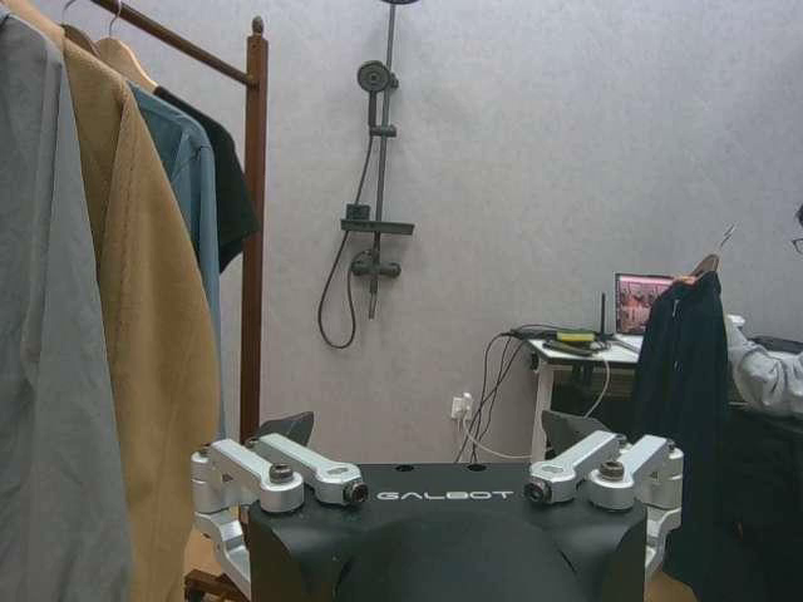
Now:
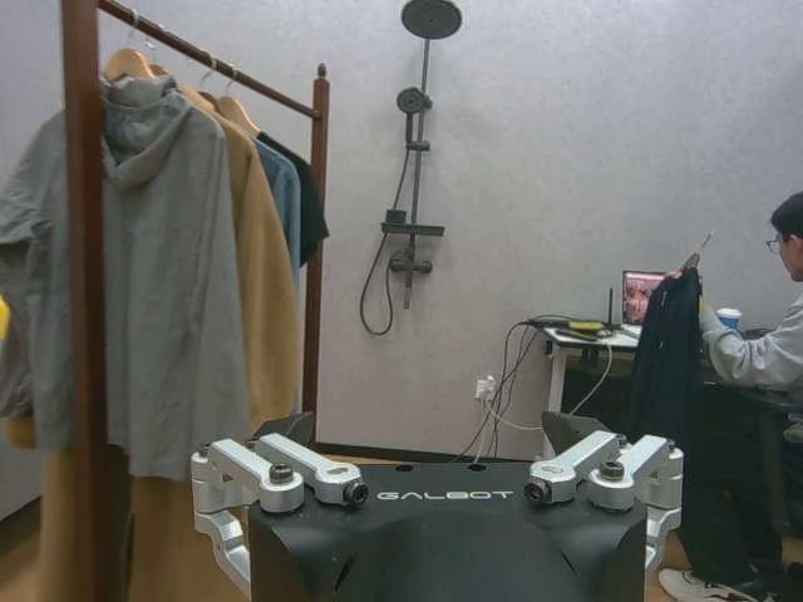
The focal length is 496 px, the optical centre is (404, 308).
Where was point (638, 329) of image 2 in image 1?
[636, 340]
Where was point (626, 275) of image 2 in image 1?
[619, 278]
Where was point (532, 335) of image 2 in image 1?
[515, 348]
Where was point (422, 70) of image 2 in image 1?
[386, 44]
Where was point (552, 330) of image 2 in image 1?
[538, 342]
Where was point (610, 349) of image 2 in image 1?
[607, 365]
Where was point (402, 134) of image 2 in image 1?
[364, 118]
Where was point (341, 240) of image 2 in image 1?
[295, 239]
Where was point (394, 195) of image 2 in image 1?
[356, 187]
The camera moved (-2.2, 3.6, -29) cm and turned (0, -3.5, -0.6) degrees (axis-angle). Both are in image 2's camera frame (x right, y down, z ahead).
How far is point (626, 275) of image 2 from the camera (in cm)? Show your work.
Same point in image 1: (619, 278)
Lens distortion: small
Without the rotation = (619, 278) rotated by (0, 3.5, 0.6) degrees = (656, 280)
Shift in x = 656 - 626 = 30 px
Pixels from centre = 656 - 404 = 252 px
Depth = (focal length * move right - pixels from centre * move ahead) / shift = (496 * (-2.2) - 252 * (-29)) / 30 = (-1091.2 - (-7308)) / 30 = 6216.8 / 30 = 207.2 cm
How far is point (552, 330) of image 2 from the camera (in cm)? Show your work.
Same point in image 1: (538, 342)
Lens distortion: small
Without the rotation = (538, 342) rotated by (0, 3.5, 0.6) degrees = (571, 344)
Shift in x = 571 - 552 = 19 px
Pixels from centre = 571 - 404 = 167 px
Depth = (focal length * move right - pixels from centre * move ahead) / shift = (496 * (-2.2) - 167 * (-29)) / 19 = (-1091.2 - (-4843)) / 19 = 3751.8 / 19 = 197.5 cm
